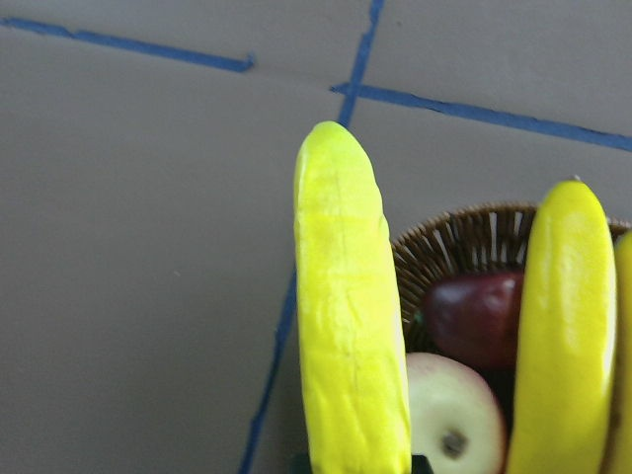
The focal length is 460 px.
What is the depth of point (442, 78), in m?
0.340
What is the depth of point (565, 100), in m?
0.321
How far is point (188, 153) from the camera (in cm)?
37.4
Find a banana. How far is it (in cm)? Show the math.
Position in the image: (354, 382)
Edges: (298, 303), (397, 295)
Apparent size = √((397 - 298)² + (303 - 295)²) = 99 px
Physical size ≈ 2.9 cm
Distance = focal length × physical size / apparent size = 460 × 2.9 / 99 = 13.5 cm
